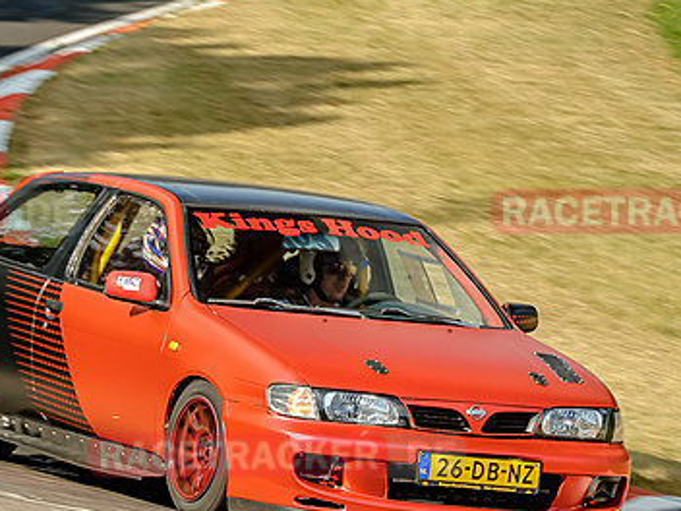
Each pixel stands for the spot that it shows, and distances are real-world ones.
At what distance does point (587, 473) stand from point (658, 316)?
33.0 feet

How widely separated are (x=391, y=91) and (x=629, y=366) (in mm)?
13536

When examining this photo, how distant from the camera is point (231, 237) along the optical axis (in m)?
18.5

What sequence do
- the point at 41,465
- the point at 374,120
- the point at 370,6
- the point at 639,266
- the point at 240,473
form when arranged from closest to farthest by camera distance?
the point at 240,473
the point at 41,465
the point at 639,266
the point at 374,120
the point at 370,6

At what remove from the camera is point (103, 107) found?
115 feet

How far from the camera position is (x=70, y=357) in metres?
18.5

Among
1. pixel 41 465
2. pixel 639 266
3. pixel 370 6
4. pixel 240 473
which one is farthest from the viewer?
pixel 370 6

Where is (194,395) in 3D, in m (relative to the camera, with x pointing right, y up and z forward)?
(-0.61, -0.59, 17.02)

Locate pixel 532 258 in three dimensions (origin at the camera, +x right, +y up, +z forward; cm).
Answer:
(138, -2, 2927)

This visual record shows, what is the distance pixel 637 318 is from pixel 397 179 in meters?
5.95

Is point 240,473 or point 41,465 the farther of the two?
point 41,465

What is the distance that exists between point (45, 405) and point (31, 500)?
2.53m

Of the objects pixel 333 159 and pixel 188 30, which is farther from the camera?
pixel 188 30

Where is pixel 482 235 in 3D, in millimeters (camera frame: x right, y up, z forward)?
(1052, 150, 30113)

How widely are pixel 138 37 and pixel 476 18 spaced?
5.12m

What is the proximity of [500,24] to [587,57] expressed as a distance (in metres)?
2.31

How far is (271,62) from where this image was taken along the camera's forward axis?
39153 millimetres

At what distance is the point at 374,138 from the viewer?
3476 centimetres

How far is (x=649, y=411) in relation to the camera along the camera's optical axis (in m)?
22.9

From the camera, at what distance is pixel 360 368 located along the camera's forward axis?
54.4 ft

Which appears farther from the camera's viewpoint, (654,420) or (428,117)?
(428,117)

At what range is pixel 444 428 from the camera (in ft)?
54.0

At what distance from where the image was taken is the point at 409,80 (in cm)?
3867
